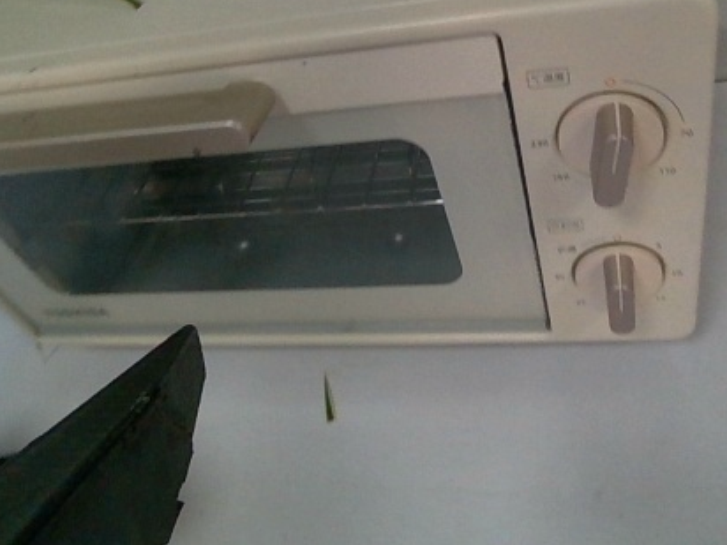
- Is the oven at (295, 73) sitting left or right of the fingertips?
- Left.
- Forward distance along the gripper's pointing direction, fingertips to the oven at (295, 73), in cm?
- 14.4 cm.
